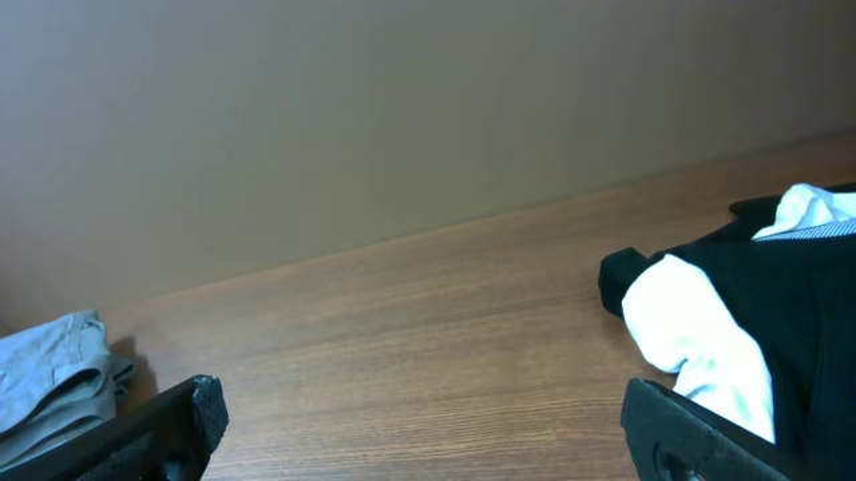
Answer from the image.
Query: fingertips to the white garment at pixel x=693, y=342, forward component along the approach axis only?
Result: about 0.159 m
Query: How far does the black garment at pixel x=783, y=281 sit from the gripper fingertips?
Result: about 0.350 m
Query: how much to nudge the hand left or right for the white garment at pixel x=693, y=342
Result: right 0.176 m
